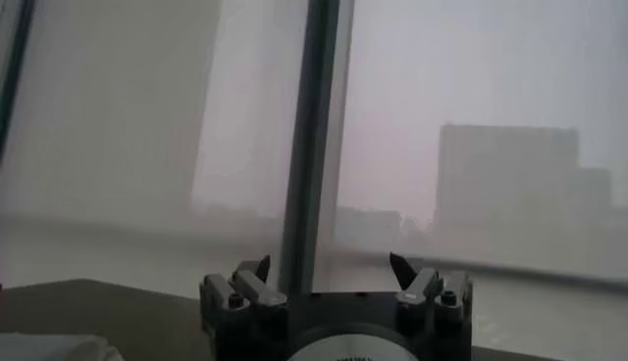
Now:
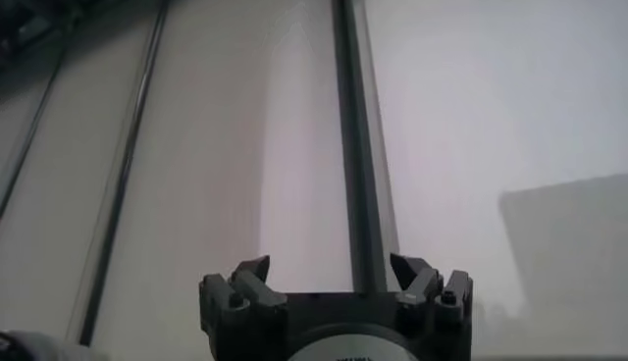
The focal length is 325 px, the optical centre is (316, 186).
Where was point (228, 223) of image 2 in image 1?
[165, 89]
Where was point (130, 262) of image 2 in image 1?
[43, 114]
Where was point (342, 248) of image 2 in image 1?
[287, 138]
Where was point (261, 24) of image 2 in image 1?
out of view
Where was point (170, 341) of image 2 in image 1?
[92, 204]
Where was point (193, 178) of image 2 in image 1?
[126, 27]
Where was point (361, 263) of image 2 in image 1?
[303, 156]
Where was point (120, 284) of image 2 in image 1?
[31, 138]
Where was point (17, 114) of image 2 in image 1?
out of view
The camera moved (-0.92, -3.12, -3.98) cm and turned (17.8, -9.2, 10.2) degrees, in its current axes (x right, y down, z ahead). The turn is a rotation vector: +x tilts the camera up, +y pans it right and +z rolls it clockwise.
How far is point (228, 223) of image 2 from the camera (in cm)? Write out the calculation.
Match in image 1: (165, 89)
Lens distortion: small
Without the rotation = (165, 89) rotated by (-17.8, 9.2, -10.2) degrees = (223, 216)
Disparity in y = 216 - 223 = -7 px, too small to triangulate
Estimated depth ≈ 121.6 cm
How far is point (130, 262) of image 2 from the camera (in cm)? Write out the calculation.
Match in image 1: (43, 114)
Lens distortion: small
Without the rotation = (43, 114) rotated by (-17.8, 9.2, -10.2) degrees = (123, 258)
Disparity in x = 123 - 130 = -7 px, too small to triangulate
Estimated depth ≈ 131.8 cm
